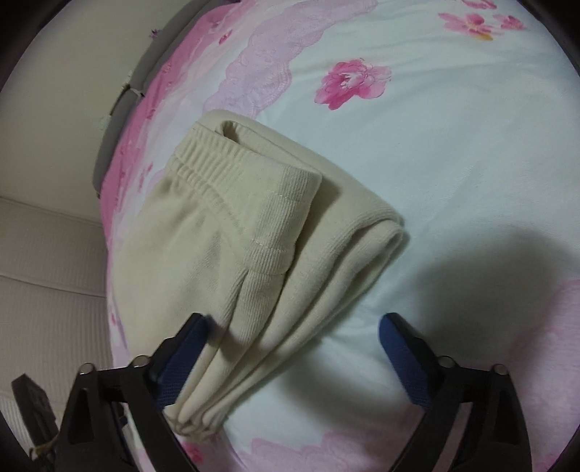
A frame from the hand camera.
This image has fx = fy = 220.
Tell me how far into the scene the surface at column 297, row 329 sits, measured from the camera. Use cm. ~10.4 centimetres
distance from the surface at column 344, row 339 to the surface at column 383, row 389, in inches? ~1.3 inches
